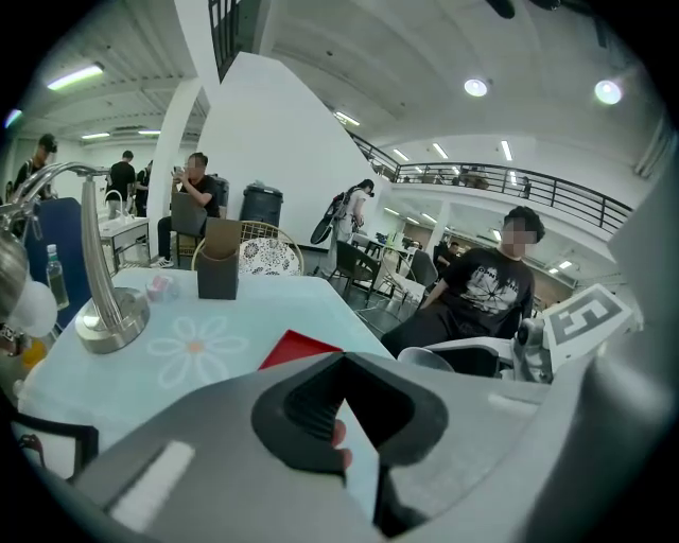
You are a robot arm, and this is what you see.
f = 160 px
**Question:** Need depth of the spot at pixel (350, 175) from the camera. A rough figure will do.
**Answer:** That's 304 centimetres.

**Question:** Estimate depth: the spot at pixel (229, 255). A rough figure will do.
**Answer:** The camera is 31 centimetres from the spot at pixel (229, 255).

**Question:** Distance of the spot at pixel (338, 288) from the lens? A rough figure will do.
**Answer:** It's roughly 210 centimetres from the lens.

**Question:** Looking at this photo, what's the depth of the spot at pixel (211, 377)? A rough figure will do.
**Answer:** 15 centimetres from the camera.

**Question:** Is the spot at pixel (454, 185) more than 160 centimetres from where the picture was taken? Answer yes or no.
**Answer:** Yes

**Question:** Guess how far the spot at pixel (195, 320) is from the lens. A rough figure will do.
**Answer:** The spot at pixel (195, 320) sits about 22 centimetres away.

